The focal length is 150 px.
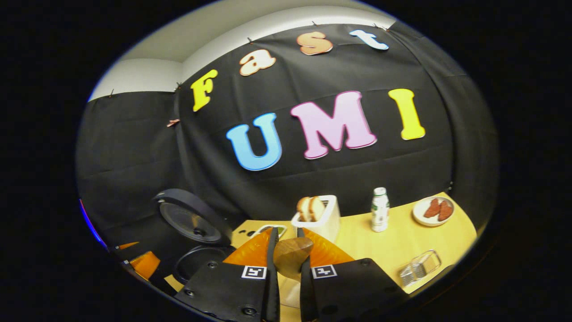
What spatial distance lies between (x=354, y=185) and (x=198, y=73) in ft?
4.707

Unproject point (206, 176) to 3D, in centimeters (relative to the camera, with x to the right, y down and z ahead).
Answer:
(-51.6, 8.9, 82.0)

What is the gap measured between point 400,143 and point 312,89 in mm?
544

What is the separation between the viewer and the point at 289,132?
2.325 ft

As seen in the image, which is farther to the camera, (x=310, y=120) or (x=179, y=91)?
(x=179, y=91)

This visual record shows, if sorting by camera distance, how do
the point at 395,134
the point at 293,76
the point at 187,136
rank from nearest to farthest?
the point at 395,134 → the point at 293,76 → the point at 187,136

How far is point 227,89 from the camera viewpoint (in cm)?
75.0

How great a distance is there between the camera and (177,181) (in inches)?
30.42

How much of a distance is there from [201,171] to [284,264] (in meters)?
0.917

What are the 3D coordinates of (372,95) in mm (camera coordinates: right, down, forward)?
(434, -392, 550)

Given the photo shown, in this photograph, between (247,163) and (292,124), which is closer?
(292,124)

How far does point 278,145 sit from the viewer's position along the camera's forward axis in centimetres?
73.7

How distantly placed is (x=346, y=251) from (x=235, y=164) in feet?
2.475

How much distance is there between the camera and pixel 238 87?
73.8 cm

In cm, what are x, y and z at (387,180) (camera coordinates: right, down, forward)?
(50.8, 9.5, 59.5)

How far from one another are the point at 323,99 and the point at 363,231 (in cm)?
70.3

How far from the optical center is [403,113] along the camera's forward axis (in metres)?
0.512

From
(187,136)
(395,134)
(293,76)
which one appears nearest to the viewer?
(395,134)

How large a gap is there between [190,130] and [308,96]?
79.5cm

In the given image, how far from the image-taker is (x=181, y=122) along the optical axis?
2.775ft

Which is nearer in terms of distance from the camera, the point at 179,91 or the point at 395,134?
the point at 395,134

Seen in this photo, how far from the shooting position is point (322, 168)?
0.688 m

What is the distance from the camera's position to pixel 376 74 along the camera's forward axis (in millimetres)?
516
